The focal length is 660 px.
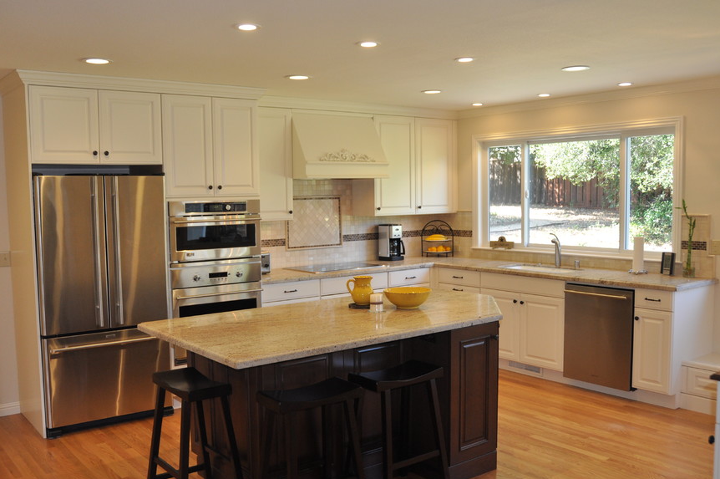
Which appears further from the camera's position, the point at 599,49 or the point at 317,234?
the point at 317,234

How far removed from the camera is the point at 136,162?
15.1 ft

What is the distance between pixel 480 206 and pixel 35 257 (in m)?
4.16

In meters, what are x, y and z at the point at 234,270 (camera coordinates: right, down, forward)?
(-0.95, 0.23, 5.01)

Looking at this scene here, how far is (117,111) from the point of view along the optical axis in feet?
14.8

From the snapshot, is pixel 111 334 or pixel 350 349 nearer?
pixel 350 349

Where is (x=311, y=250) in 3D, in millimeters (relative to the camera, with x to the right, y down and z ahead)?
(-449, 102, 6184)

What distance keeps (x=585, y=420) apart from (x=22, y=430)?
12.7ft

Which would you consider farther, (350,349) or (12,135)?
(12,135)

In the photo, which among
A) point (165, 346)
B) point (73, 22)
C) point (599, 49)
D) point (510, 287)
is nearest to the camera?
point (73, 22)

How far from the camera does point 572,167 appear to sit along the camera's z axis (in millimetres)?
6023

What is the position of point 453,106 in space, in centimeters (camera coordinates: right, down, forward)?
(88, -126, 636)

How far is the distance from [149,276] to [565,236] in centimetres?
369

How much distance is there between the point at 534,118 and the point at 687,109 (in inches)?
54.0

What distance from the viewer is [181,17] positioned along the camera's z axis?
2954 millimetres

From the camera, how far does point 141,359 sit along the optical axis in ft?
15.2

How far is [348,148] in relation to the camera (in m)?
5.82

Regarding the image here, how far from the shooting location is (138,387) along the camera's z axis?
4633mm

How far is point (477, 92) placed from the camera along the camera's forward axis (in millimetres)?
5434

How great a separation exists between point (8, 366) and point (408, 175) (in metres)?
3.80

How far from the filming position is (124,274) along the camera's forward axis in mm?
4532

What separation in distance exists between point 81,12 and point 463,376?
2559mm

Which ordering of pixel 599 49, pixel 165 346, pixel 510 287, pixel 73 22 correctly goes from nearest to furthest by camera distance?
pixel 73 22 → pixel 599 49 → pixel 165 346 → pixel 510 287
